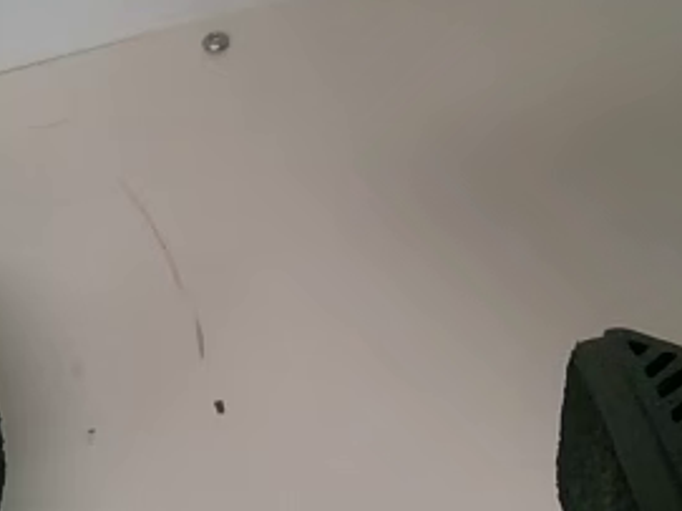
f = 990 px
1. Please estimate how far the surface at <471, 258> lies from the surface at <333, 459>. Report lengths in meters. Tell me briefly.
roughly 0.113m
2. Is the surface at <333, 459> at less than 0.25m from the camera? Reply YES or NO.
NO
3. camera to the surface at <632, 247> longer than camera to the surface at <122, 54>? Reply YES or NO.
NO
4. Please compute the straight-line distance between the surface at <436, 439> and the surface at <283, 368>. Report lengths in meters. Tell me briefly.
Around 0.075m, point to point.
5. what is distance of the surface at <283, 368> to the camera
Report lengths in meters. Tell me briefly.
0.436m, roughly.
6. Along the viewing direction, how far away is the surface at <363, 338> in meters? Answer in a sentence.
Its depth is about 0.440m.
